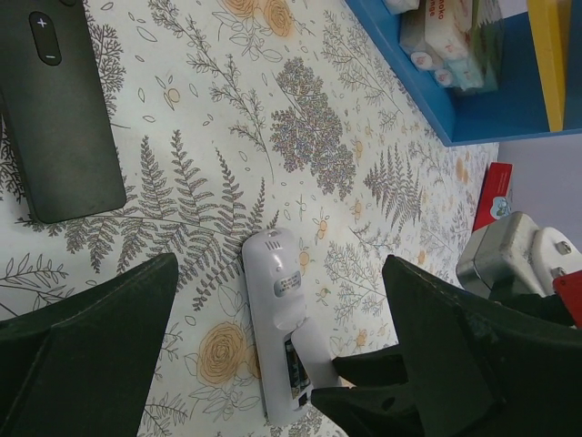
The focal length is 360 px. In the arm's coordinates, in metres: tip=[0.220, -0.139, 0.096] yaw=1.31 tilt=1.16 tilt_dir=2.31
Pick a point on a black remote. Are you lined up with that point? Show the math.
Black remote: pixel (53, 109)
Where the gripper would land, going straight down: (171, 253)
Error right in the picture ≈ -0.063 m
Error up in the picture ≈ 0.063 m
Picture right, in the arm's axes = (cos(yaw), sin(yaw)) = (cos(1.31), sin(1.31)) = (0.258, 0.966)
Picture up, in the arm's axes = (-sin(yaw), cos(yaw)) = (-0.966, 0.258)
Move = error right × picture right + error up × picture up = -0.063 × (0.258, 0.966) + 0.063 × (-0.966, 0.258) = (-0.077, -0.045) m
Goal = tip + move = (0.220, -0.139) + (-0.077, -0.045) = (0.143, -0.184) m
Distance to move = √((-0.077)² + (-0.045)²) = 0.089 m
Lined up (within 0.02 m)? 0.089 ≥ 0.02, so no
